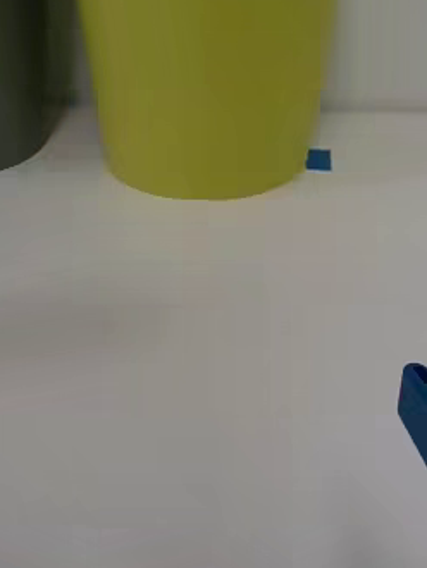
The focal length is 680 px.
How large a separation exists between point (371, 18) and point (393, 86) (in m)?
0.07

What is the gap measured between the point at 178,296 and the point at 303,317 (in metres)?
0.07

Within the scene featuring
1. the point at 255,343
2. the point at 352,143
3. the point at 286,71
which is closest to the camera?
the point at 255,343

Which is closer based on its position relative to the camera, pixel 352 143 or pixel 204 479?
pixel 204 479

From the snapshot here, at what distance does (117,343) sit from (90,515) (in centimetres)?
9.7

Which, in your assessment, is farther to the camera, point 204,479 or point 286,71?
point 286,71

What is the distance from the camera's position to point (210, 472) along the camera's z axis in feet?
0.91

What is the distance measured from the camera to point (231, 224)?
1.428 ft

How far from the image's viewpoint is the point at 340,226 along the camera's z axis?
0.43 meters

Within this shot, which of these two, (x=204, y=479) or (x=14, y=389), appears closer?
(x=204, y=479)

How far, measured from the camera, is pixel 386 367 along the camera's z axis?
0.33 meters

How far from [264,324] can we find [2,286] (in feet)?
0.48

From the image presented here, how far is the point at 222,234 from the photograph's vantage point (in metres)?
0.42

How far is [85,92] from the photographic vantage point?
1.991ft

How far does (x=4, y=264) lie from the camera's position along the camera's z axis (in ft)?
1.29

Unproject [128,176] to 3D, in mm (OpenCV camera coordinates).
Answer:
(-60, -77, 473)

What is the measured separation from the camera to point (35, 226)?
1.410 feet

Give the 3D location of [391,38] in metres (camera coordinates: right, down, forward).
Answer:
(0.149, -0.205, 0.559)

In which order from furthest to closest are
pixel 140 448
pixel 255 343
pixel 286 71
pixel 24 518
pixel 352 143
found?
pixel 352 143 → pixel 286 71 → pixel 255 343 → pixel 140 448 → pixel 24 518

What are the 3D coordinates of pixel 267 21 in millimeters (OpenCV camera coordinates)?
(32, -155, 388)

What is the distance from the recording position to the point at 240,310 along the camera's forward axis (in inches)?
14.25

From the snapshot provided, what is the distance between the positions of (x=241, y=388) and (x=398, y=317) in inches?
3.86

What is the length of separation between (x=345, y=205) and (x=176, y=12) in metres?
0.17
